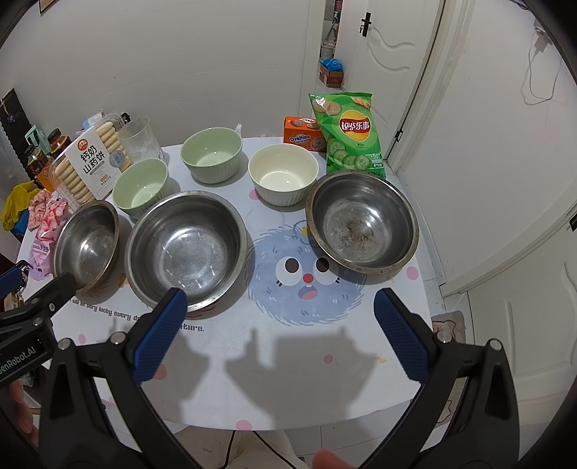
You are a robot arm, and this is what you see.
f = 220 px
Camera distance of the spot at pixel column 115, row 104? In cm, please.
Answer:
75.8 centimeters
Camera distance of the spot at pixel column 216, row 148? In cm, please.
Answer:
42.3 centimeters
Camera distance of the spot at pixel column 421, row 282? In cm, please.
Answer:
30.5 centimeters
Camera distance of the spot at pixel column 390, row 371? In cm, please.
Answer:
23.7 centimeters
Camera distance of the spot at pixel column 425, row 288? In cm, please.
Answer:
100.1 centimeters
